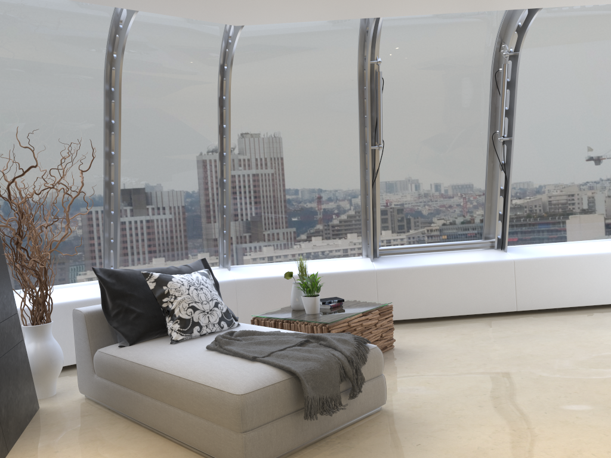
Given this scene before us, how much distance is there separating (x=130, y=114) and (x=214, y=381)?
333cm

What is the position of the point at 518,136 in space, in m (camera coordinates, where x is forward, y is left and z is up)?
(5.98, -2.41, 1.04)

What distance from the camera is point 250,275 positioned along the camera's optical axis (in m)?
5.84

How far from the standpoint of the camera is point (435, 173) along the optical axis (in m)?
6.06

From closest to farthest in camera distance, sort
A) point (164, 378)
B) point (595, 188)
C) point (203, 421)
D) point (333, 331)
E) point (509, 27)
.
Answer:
point (203, 421)
point (164, 378)
point (333, 331)
point (509, 27)
point (595, 188)

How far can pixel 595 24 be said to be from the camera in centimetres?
551

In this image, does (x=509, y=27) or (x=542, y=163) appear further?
(x=542, y=163)

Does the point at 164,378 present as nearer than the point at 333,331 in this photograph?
Yes

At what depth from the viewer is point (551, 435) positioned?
285cm

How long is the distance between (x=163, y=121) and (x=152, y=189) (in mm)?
707

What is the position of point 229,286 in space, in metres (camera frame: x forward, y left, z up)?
(5.72, 0.82, -0.62)

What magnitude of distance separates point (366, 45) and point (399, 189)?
164 cm

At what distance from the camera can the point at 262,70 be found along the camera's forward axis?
18.4ft

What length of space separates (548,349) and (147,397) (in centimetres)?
326

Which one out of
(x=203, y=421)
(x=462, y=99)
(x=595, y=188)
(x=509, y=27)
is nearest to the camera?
(x=203, y=421)

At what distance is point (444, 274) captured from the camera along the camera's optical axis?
5.84 m

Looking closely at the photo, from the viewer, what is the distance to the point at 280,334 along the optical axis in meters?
3.47

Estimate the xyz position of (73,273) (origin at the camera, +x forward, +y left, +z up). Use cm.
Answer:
(532, 234, -45)

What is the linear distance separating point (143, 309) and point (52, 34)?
8.48 ft

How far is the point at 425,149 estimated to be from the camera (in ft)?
19.6

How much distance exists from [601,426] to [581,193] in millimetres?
3977

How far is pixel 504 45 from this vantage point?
216 inches

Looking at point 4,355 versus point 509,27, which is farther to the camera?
point 509,27
